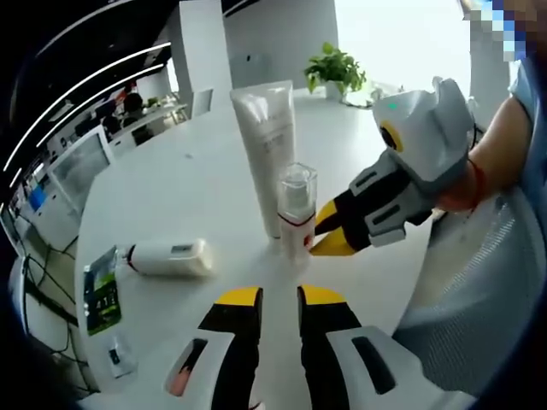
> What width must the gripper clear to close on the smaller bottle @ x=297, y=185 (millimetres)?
31
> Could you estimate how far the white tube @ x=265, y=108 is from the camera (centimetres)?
11.8
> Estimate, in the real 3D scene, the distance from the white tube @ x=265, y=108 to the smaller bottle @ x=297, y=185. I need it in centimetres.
6.1
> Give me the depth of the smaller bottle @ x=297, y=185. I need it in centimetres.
13.1
